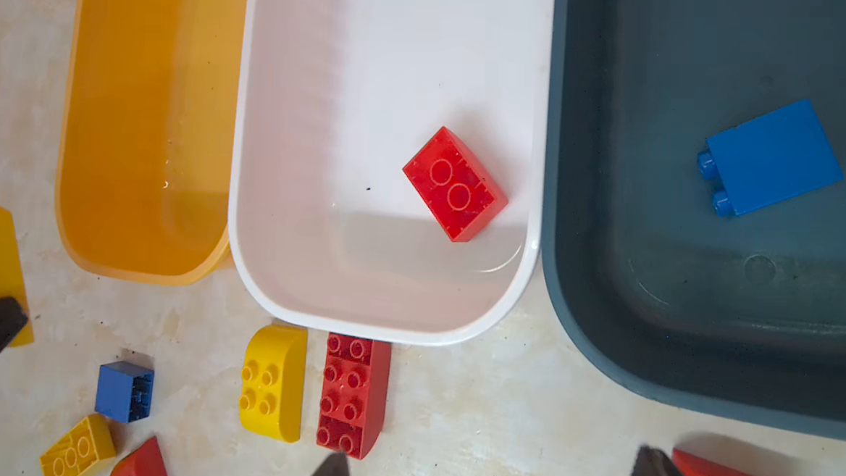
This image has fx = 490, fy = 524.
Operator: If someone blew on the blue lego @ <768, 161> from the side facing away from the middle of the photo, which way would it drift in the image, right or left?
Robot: left
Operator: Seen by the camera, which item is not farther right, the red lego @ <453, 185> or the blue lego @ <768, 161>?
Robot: the red lego
